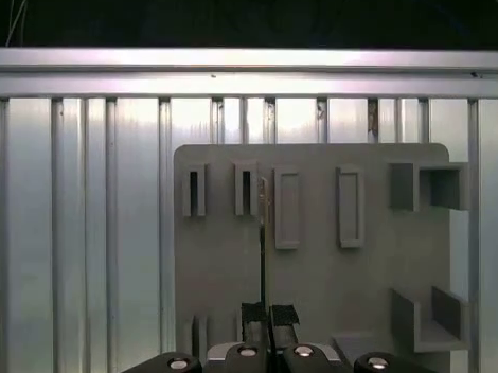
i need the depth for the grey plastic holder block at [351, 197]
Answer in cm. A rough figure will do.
~30 cm
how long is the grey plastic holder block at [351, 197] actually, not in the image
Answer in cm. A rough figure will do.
~6 cm
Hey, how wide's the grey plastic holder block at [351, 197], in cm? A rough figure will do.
~2 cm
